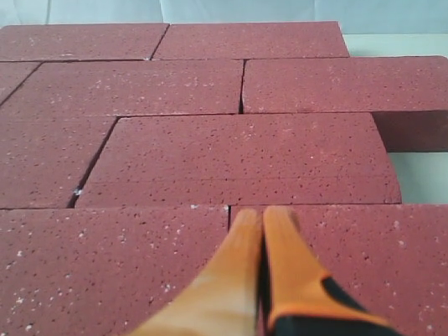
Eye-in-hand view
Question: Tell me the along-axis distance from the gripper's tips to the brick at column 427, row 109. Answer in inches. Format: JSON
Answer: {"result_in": 10.7}

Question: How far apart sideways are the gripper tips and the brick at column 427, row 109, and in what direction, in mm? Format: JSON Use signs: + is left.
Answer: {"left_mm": -156}

